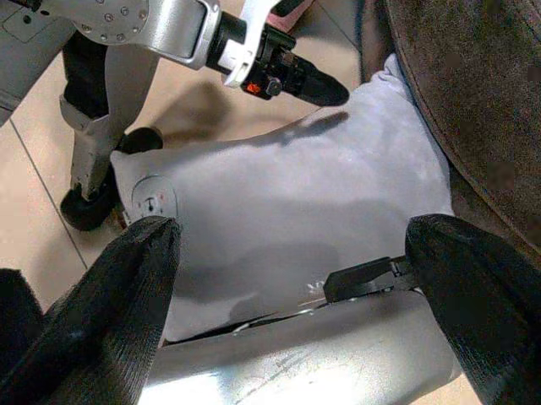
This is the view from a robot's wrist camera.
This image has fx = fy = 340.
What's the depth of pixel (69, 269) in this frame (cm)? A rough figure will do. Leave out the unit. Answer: 57
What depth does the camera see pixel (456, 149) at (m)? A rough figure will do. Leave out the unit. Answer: 0.34
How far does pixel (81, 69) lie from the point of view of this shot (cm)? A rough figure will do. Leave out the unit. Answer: 37
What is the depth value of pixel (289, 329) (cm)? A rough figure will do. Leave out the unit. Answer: 16
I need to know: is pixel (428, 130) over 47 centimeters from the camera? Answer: nope
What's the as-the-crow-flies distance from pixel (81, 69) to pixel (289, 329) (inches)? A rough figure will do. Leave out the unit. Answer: 14
